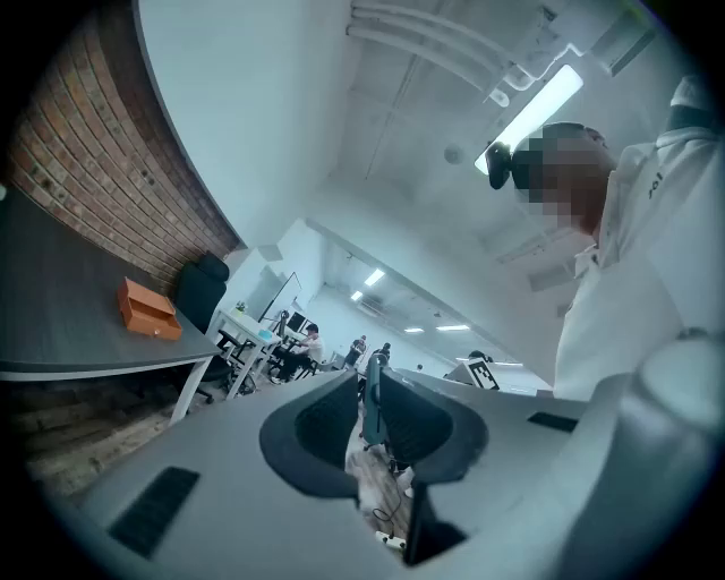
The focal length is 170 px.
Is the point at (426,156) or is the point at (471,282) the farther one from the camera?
Between the point at (426,156) and the point at (471,282), the one lying at greater depth is the point at (471,282).

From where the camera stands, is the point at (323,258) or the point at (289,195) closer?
Out of the point at (323,258) and the point at (289,195), closest to the camera is the point at (289,195).

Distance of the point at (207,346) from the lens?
From where the picture was taken, the point at (207,346) is about 2.2 ft away.

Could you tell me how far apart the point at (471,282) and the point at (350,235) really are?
The distance separating the point at (471,282) and the point at (350,235) is roughly 6.0 ft.

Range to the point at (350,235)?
From the viewpoint of this photo, the point at (350,235) is 6.3 ft away.

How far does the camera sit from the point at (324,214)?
In this image, the depth of the point at (324,214) is roughly 6.3 ft.

